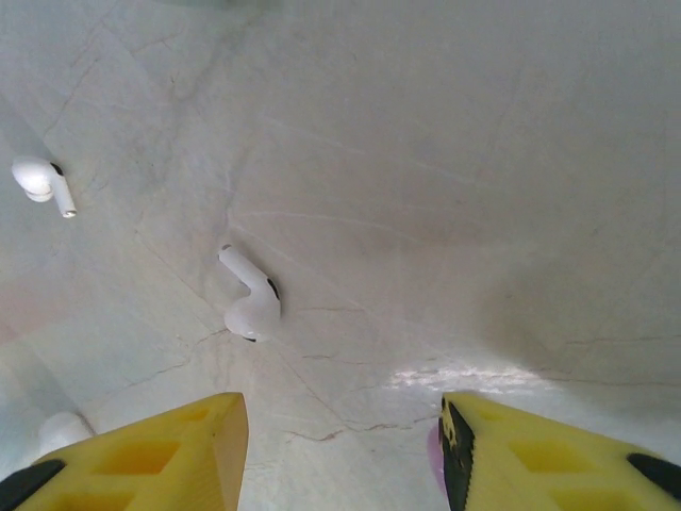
how much further does the gripper need to advance to be level with the white stemmed plastic earbud near x=38, y=176
11.2 cm
How far do I need to slide sideways to line up with the white stemmed plastic earbud near x=38, y=176?
Left 13.4 cm
What vertical offset, in the gripper frame, lies between the white stemmed plastic earbud near x=38, y=176 and the gripper's approach axis?
Up 2.4 cm
